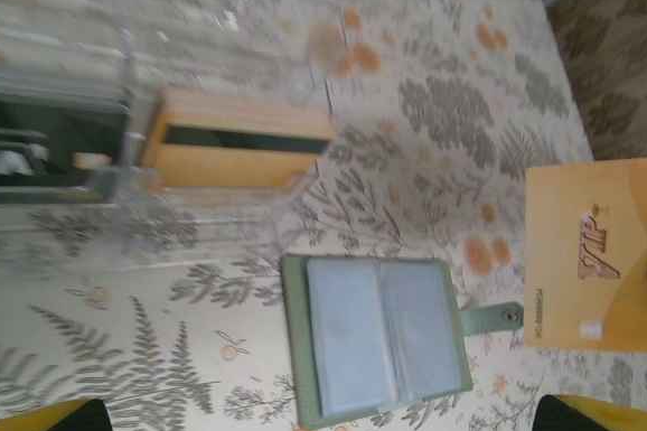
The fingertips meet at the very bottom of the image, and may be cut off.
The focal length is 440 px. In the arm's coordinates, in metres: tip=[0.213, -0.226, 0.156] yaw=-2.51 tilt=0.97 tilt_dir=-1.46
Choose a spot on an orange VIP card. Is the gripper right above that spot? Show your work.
Orange VIP card: pixel (596, 215)
Spot straight below the gripper: (142, 417)
Error right in the picture ≈ 0.133 m
Error up in the picture ≈ 0.076 m
Picture right, in the arm's axes = (cos(yaw), sin(yaw)) = (cos(-2.51), sin(-2.51)) = (-0.807, -0.590)
Picture up, in the arm's axes = (-sin(yaw), cos(yaw)) = (0.590, -0.807)
Move = error right * picture right + error up * picture up = 0.133 * (-0.807, -0.590) + 0.076 * (0.590, -0.807) = (-0.062, -0.140) m
Target = tip + move = (0.213, -0.226) + (-0.062, -0.140) = (0.151, -0.366) m
Length of the move = sqrt((-0.062)^2 + (-0.140)^2) = 0.153 m
Lined up (within 0.02 m)? 0.153 >= 0.02, so no
